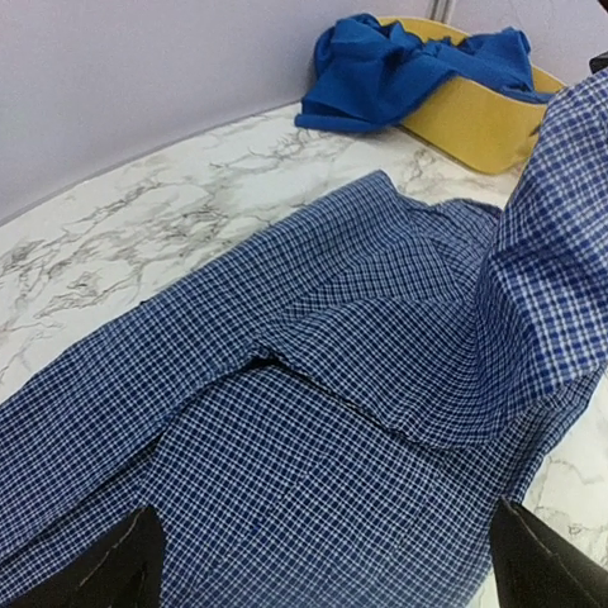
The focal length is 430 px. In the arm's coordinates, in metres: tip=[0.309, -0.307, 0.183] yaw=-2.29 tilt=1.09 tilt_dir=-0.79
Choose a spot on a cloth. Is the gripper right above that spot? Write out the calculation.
Cloth: at (322, 408)
Where the gripper would land: (295, 569)
Gap right in the image ≈ 0.016 m
Gap up in the image ≈ 0.102 m
Image right, in the arm's axes = (cos(yaw), sin(yaw)) = (cos(-2.29), sin(-2.29)) = (-0.659, -0.752)
Image up, in the arm's axes = (-sin(yaw), cos(yaw)) = (0.752, -0.659)
Move = gap right × image right + gap up × image up = 0.016 × (-0.659, -0.752) + 0.102 × (0.752, -0.659) = (0.066, -0.079) m
New position = tip + move = (0.309, -0.307) + (0.066, -0.079) = (0.375, -0.386) m
Length of the move = √(0.066² + (-0.079)²) = 0.103 m
Lined up (within 0.02 m)? 0.103 ≥ 0.02, so no
